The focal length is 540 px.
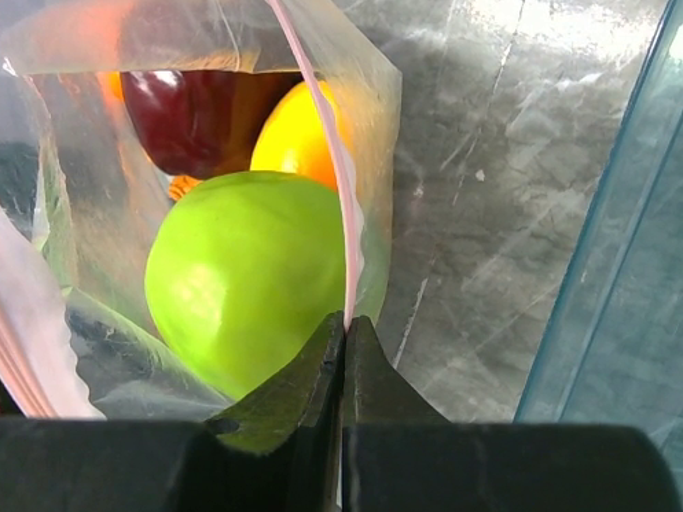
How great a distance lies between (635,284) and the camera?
22.4cm

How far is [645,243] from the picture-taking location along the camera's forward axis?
8.61 inches

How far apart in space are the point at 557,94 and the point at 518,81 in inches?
0.76

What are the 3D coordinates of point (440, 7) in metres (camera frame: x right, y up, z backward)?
(0.049, 0.123, -0.264)

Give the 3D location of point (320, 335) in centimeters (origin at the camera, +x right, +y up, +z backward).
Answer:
(-0.5, -1.8, -12.5)

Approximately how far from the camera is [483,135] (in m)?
0.26

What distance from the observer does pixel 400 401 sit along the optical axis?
0.283ft

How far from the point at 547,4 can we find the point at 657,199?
0.10 meters

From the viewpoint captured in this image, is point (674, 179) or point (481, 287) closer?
point (674, 179)

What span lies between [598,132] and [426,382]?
16.2cm

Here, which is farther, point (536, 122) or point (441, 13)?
point (441, 13)

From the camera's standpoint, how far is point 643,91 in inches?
5.57

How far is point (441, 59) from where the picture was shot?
26.8 centimetres

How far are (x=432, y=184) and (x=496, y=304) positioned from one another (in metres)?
0.07

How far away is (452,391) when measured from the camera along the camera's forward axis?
29.6 centimetres

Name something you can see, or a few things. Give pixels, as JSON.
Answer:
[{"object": "zipper", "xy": [334, 154]}]

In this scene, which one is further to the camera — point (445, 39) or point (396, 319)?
point (396, 319)

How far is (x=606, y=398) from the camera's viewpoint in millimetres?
240
